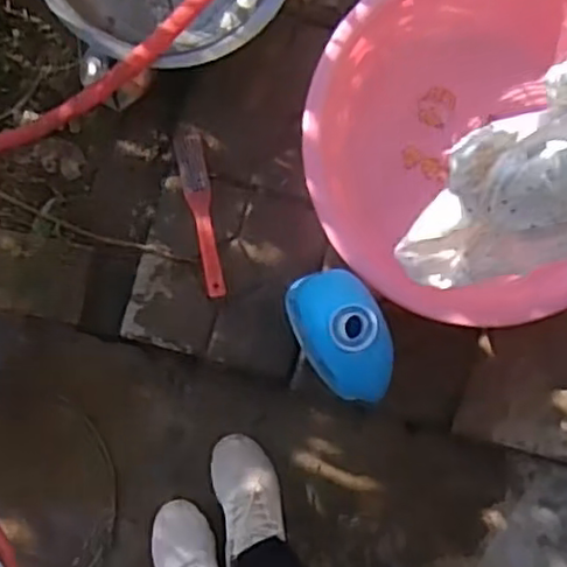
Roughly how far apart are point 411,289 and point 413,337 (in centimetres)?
15.6

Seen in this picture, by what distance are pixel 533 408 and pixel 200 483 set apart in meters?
0.49

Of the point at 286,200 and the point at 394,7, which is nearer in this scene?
the point at 394,7

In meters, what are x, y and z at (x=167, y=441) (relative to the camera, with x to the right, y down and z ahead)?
(-0.172, 0.235, 1.110)

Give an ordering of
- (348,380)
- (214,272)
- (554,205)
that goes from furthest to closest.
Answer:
(214,272)
(348,380)
(554,205)

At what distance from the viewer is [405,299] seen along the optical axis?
0.98m

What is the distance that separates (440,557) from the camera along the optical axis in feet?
3.73

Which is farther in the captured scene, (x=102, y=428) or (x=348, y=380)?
(x=102, y=428)

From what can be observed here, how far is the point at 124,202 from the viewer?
109.4 centimetres

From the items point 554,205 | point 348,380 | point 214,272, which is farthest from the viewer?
point 214,272

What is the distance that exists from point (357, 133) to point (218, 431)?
46.3cm

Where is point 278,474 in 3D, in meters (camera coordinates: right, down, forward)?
(-0.008, 0.282, 1.109)

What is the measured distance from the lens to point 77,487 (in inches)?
43.07

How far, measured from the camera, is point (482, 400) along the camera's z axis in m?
1.10

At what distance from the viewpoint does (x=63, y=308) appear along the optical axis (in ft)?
3.39

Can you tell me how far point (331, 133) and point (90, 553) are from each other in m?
0.68

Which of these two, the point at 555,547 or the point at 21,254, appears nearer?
the point at 21,254

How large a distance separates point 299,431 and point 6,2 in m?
0.73

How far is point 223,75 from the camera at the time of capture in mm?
1085

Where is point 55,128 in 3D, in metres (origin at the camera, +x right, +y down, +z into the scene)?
(-0.308, -0.208, 1.026)

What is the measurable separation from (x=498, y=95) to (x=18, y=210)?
0.68 metres

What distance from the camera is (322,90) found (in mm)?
932

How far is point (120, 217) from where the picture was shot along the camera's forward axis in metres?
1.09
